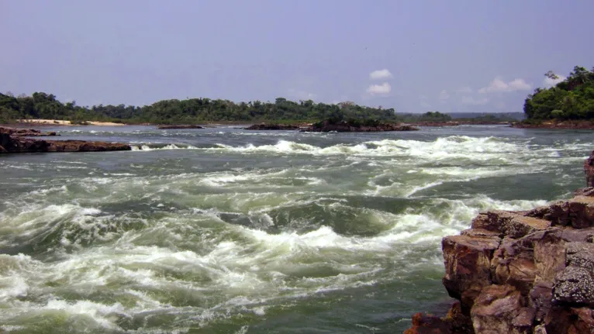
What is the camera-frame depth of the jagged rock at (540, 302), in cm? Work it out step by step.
Edge pixels: (541, 282), (538, 321)
Actual span across the line of sight: about 38.6 cm
Span in the image = sqrt((541 - 538)^2 + (321 - 282)^2) = 39 px
Focal length: about 520 px
Depth = focal length * actual span / span in the image = 520 * 38.6 / 39 = 514.7 cm
